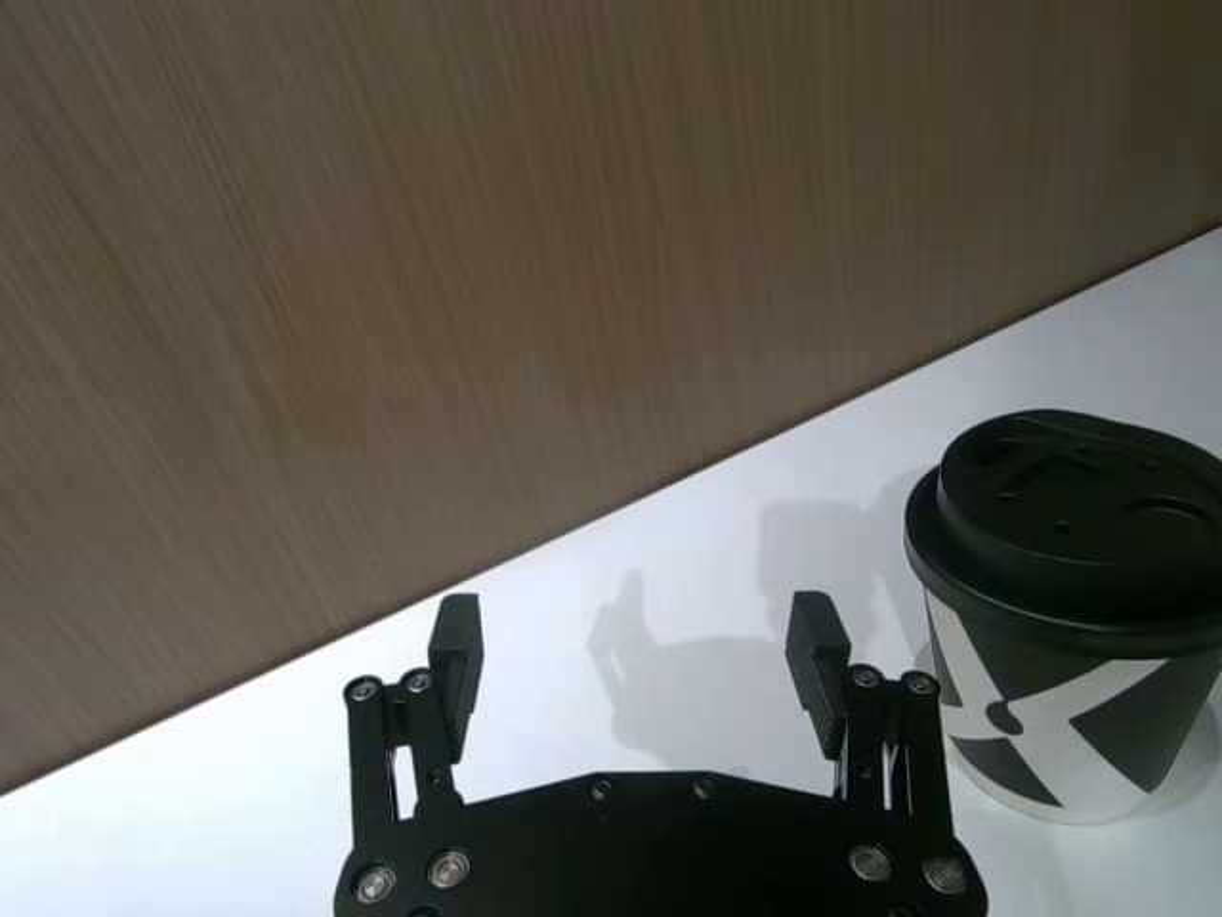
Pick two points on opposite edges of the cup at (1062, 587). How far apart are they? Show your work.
True size ≈ 12.4 cm
Edge pixels: (1062, 411), (1062, 822)
Size in pixels = 822 − 411 = 411 px
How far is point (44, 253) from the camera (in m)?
0.269
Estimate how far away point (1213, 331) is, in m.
0.470
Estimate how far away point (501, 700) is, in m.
0.323
